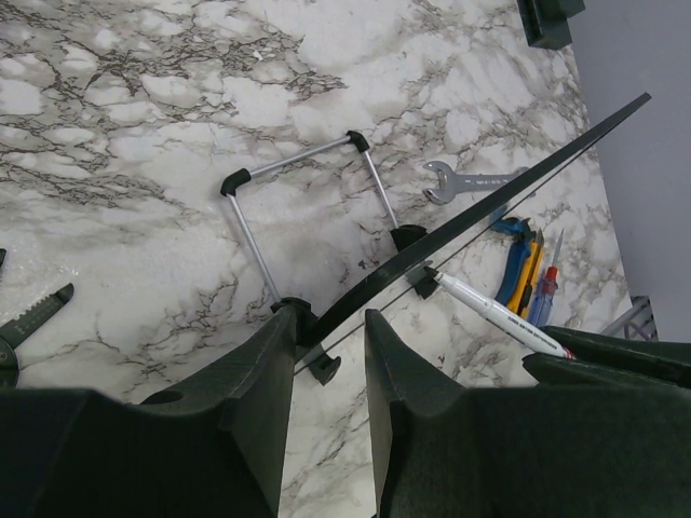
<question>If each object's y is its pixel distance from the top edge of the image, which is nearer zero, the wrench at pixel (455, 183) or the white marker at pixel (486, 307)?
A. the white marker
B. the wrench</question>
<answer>B.</answer>
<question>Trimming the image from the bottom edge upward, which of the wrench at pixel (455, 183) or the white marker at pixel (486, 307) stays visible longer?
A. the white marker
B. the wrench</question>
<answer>B.</answer>
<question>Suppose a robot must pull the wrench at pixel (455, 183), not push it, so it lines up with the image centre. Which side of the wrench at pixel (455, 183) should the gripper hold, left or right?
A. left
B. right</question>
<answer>A.</answer>
